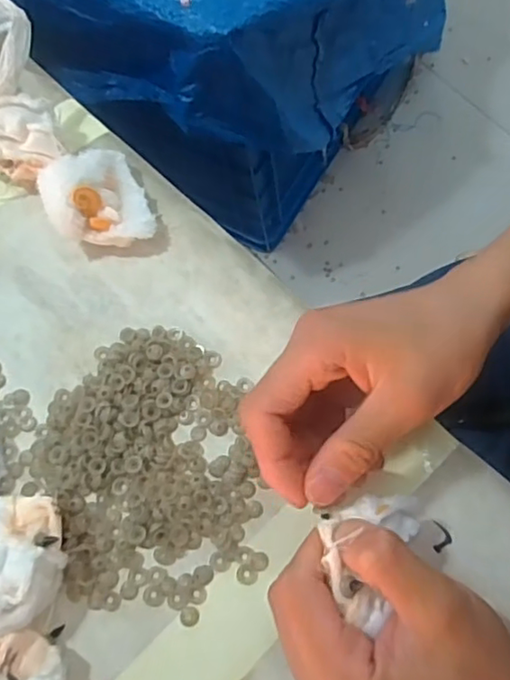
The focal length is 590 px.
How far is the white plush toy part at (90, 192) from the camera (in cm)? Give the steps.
Endpoints: (40, 200), (149, 200)
Physical span ≈ 6.7 cm
Span in the image = 149 - 40 = 109 px
Distance = focal length · physical span / span in the image = 590 · 6.7 / 109 = 36.3 cm
